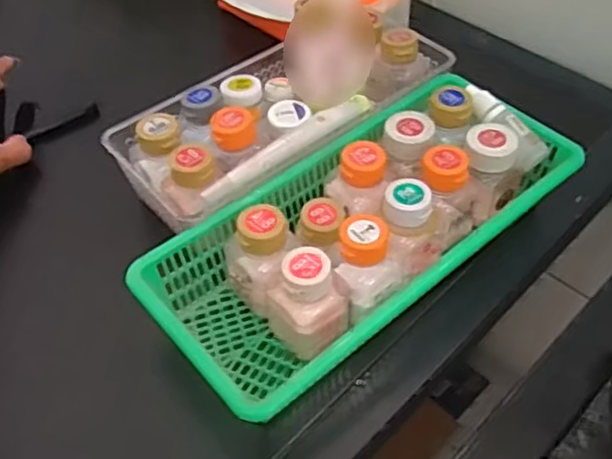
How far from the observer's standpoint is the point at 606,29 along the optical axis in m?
0.549

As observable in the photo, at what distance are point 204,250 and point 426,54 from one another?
0.245 meters

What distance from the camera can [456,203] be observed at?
0.436m

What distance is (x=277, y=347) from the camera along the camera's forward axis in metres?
0.415

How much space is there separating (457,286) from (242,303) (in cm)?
14.9

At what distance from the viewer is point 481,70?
0.628 metres

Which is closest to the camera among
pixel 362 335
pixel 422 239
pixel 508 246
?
pixel 362 335

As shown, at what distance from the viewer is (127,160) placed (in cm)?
47.3

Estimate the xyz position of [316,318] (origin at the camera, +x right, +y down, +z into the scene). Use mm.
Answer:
(6, 53, 382)

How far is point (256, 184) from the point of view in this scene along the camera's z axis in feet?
1.436

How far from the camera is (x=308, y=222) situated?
1.388 feet

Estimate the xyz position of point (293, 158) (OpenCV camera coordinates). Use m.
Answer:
(-0.009, -0.049, 0.449)

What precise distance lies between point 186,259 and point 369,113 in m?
0.174

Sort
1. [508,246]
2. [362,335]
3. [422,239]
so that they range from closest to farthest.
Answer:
1. [362,335]
2. [422,239]
3. [508,246]

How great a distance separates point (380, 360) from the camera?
41.1 centimetres

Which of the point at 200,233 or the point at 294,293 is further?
the point at 200,233

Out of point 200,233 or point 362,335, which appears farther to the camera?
point 200,233

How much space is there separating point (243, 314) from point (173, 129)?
13.8 cm

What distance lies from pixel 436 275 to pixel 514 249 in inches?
3.98

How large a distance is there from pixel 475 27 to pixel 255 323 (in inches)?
15.83

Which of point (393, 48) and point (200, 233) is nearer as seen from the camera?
point (200, 233)

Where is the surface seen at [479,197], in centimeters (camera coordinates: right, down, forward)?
(11.9, -2.2, 44.3)

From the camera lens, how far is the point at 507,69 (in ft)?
2.051
